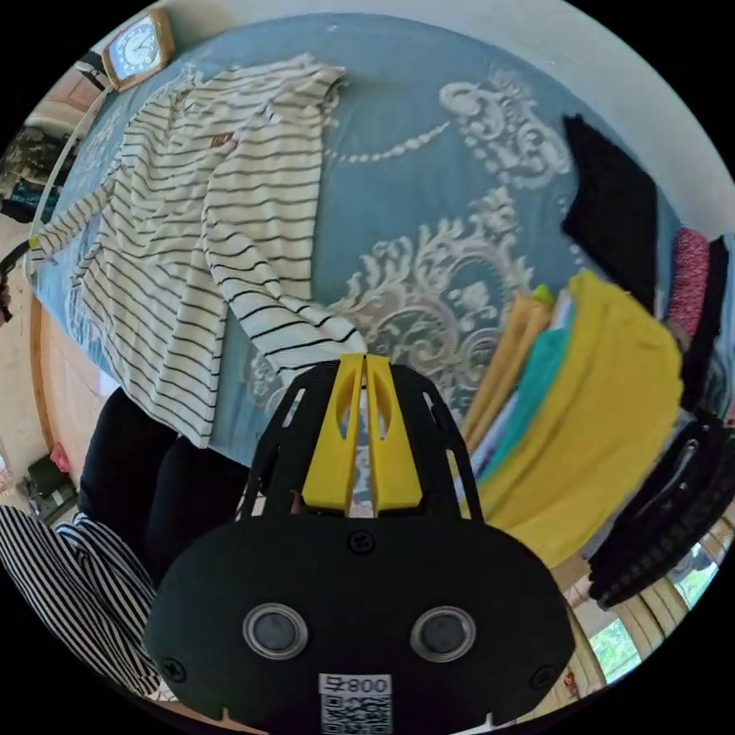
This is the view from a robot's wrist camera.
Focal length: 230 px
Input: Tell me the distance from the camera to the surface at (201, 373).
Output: Approximately 299 mm.
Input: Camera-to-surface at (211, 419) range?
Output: Approximately 314 mm.
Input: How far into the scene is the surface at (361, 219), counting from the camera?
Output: Approximately 263 mm.
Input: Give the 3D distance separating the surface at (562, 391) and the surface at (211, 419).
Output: Approximately 464 mm.
